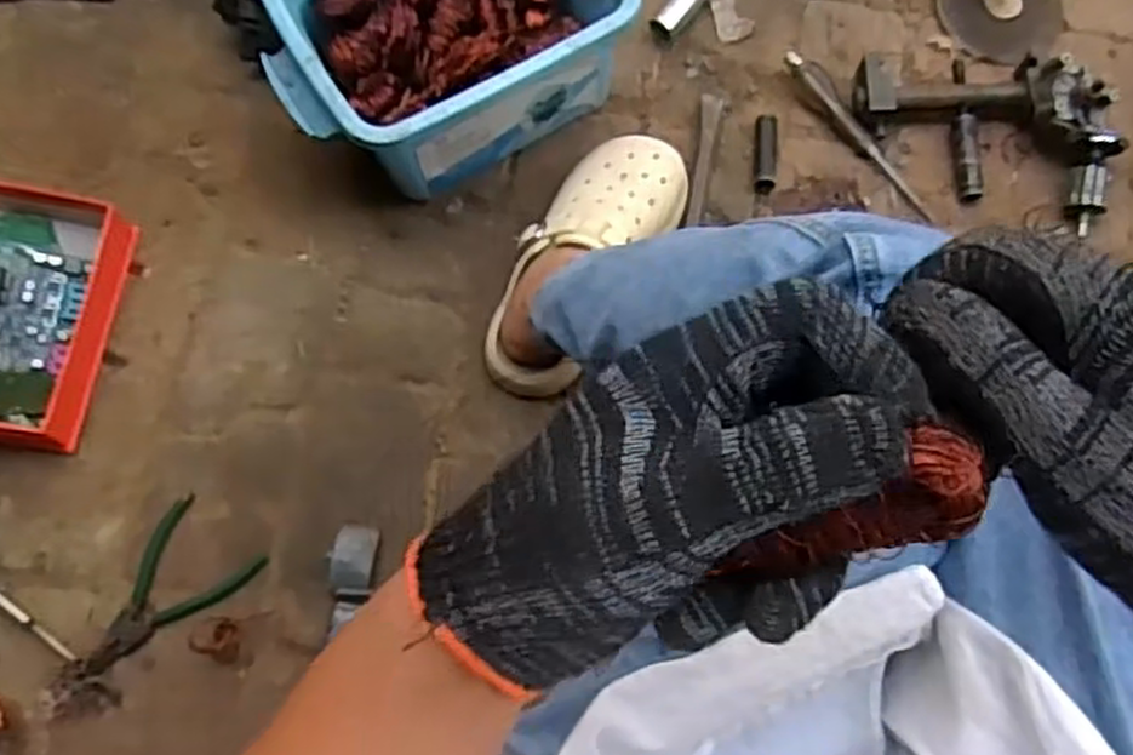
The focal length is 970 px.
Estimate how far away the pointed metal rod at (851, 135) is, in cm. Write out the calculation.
Edges: (791, 49), (922, 219)
Real size ≈ 20.0 cm
Size in the image = √((922 - 791)² + (219 - 49)²) = 215 px
Depth = focal length · real size / size in the image = 970 · 20.0 / 215 = 90.2 cm
